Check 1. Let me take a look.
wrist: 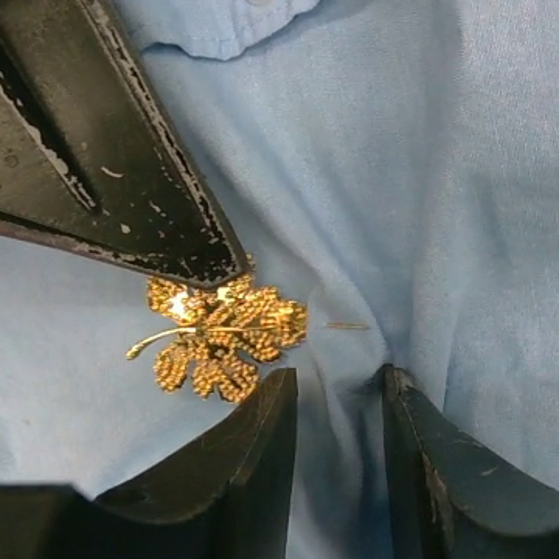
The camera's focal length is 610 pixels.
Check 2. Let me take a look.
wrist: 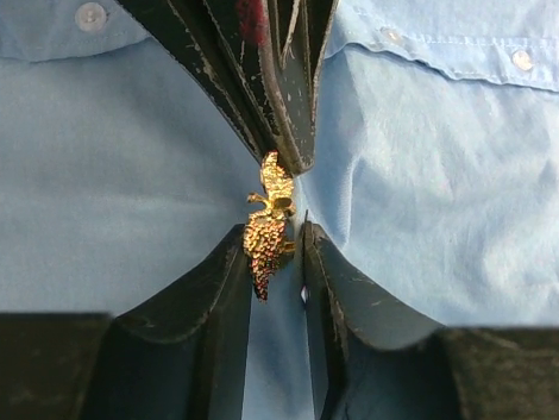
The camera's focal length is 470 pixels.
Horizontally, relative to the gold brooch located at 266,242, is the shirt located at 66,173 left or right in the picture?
Left
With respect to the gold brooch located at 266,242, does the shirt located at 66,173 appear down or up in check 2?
Up
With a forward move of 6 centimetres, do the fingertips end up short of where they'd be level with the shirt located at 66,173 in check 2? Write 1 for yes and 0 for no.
0
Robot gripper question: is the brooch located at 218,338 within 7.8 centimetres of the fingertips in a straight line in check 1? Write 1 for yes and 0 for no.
1
